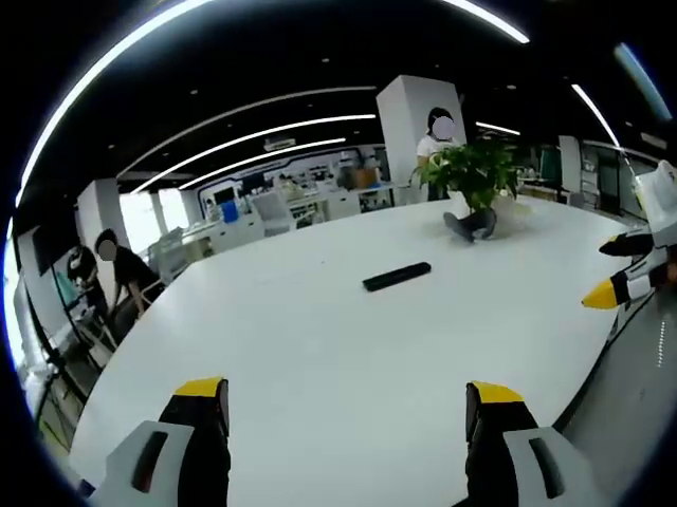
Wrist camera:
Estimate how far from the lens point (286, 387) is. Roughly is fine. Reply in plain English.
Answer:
The depth of point (286, 387) is 10 in.
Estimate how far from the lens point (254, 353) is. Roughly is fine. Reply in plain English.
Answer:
The depth of point (254, 353) is 12 in.
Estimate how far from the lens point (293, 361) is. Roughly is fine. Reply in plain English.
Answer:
The depth of point (293, 361) is 11 in.
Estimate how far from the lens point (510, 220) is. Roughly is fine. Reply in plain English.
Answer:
The depth of point (510, 220) is 22 in.
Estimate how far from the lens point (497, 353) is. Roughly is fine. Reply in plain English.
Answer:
The depth of point (497, 353) is 9 in.
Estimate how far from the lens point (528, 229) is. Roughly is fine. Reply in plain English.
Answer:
The depth of point (528, 229) is 22 in.
